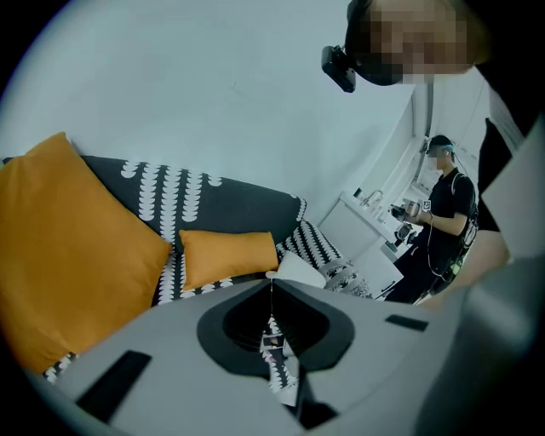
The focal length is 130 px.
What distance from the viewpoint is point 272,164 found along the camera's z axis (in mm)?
508

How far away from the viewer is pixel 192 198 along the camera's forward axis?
1.186 feet

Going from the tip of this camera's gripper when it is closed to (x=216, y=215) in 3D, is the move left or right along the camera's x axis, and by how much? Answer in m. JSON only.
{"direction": "left", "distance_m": 0.207}

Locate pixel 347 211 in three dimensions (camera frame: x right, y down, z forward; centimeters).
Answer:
(58.0, -4.0, 93.6)

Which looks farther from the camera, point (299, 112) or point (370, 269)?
point (370, 269)

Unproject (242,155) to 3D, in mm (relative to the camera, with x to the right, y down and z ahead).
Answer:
(-112, -218, 424)

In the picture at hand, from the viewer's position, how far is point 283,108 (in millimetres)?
372

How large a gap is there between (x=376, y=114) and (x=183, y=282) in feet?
4.359

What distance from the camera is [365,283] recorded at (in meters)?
0.477

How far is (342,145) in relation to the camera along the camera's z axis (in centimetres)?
61.8

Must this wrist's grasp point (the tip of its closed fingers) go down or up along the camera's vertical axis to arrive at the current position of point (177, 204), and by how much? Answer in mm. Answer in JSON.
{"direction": "up", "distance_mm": 90}

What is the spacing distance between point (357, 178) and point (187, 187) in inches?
45.59

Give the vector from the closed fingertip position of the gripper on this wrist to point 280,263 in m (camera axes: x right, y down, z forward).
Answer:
(0.021, 0.147, 0.418)

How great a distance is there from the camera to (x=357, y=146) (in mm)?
685

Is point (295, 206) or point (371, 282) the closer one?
point (295, 206)

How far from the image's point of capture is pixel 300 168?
1.930ft

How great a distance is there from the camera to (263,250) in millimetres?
497

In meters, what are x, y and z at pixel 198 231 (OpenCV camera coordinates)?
(-0.254, 0.050, 0.398)

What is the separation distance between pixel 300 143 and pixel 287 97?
0.632ft

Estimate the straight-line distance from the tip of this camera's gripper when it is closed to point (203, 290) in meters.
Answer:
0.381

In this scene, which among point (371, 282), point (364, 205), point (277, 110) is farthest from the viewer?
point (364, 205)

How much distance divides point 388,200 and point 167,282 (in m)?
4.148

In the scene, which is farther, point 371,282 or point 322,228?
point 322,228

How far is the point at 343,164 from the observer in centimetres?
73.6

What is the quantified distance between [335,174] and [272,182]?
1.498 feet

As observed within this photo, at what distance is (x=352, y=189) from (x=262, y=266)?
3.363 feet

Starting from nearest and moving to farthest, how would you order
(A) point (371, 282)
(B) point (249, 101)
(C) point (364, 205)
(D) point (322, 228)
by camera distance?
1. (B) point (249, 101)
2. (A) point (371, 282)
3. (C) point (364, 205)
4. (D) point (322, 228)
